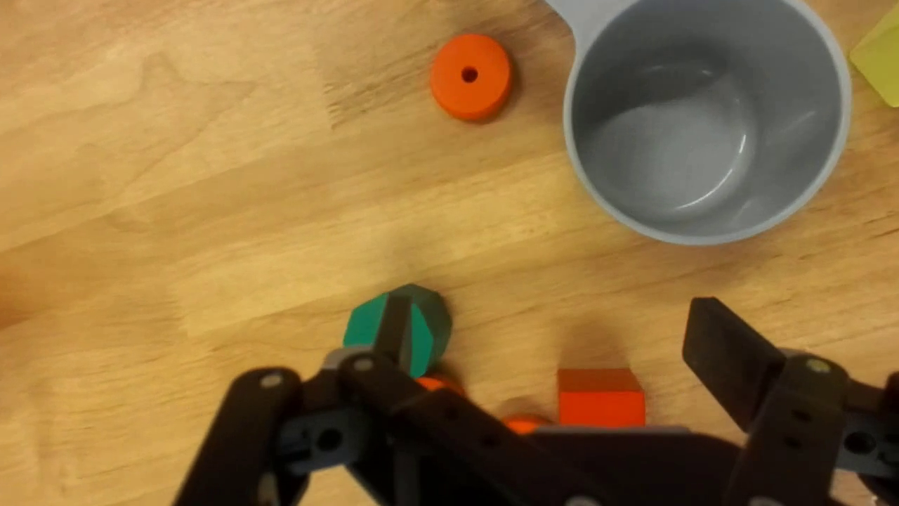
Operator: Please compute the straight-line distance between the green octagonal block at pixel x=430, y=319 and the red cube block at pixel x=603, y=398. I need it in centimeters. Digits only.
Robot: 7.5
